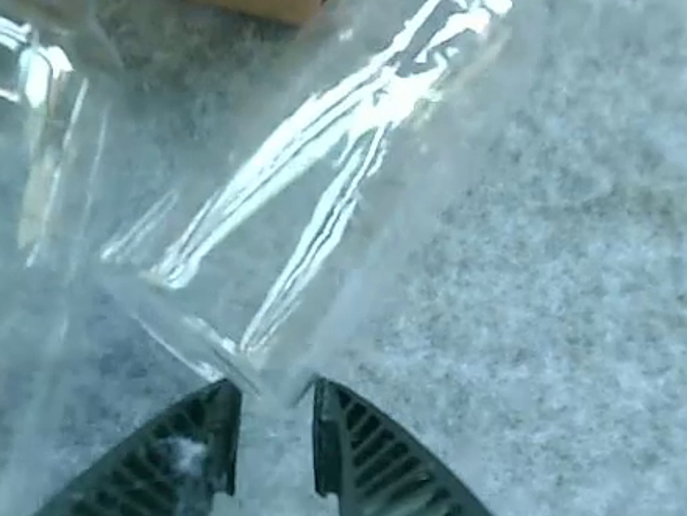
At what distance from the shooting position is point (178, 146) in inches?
5.79

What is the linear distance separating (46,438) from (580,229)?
120mm

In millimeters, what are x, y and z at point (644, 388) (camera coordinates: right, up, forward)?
(64, -28, 155)

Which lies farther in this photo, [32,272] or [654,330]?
[654,330]

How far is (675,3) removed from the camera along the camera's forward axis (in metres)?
0.176

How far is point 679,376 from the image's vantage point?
157 millimetres

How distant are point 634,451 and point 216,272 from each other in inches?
3.76

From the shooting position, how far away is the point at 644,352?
0.156 m

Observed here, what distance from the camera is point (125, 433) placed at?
0.441ft

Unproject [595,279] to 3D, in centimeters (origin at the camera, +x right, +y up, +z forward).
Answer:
(5.5, -0.5, 15.8)

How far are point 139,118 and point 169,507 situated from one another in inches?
3.35

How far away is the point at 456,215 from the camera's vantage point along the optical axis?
155 mm

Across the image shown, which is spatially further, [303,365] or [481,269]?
[481,269]

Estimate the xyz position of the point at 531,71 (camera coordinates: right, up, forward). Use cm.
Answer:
(4.3, 4.3, 16.5)

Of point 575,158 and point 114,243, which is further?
point 575,158

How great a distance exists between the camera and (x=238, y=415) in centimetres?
11.7

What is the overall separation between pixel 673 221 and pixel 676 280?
0.044 ft

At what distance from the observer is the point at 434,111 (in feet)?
0.518

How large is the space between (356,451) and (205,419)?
2.4cm

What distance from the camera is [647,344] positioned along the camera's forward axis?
0.157m

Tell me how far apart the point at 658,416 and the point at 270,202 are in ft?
0.310
